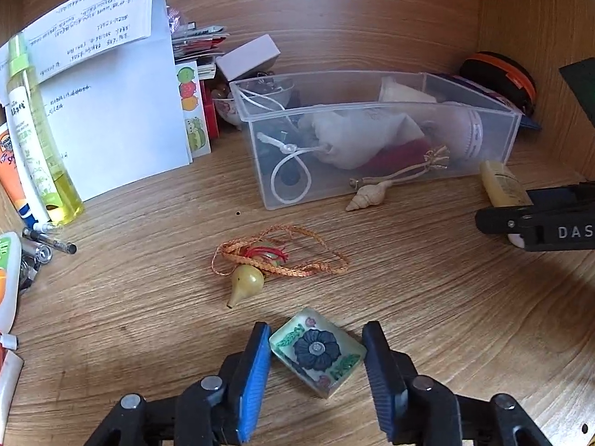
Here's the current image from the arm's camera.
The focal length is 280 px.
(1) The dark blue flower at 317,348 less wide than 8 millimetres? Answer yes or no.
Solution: No
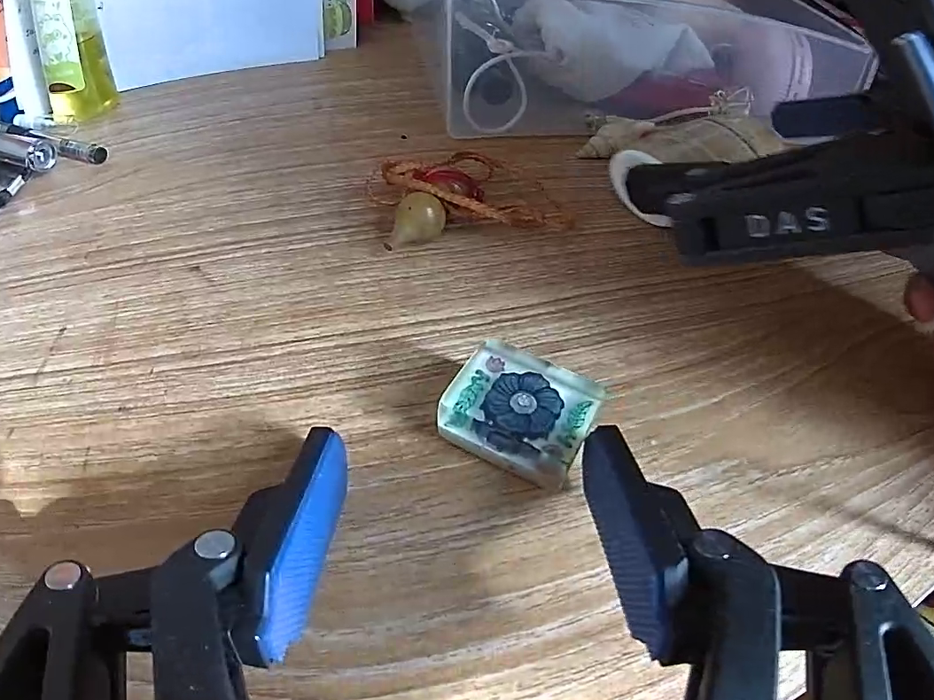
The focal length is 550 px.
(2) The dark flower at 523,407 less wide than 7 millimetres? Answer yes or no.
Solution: No
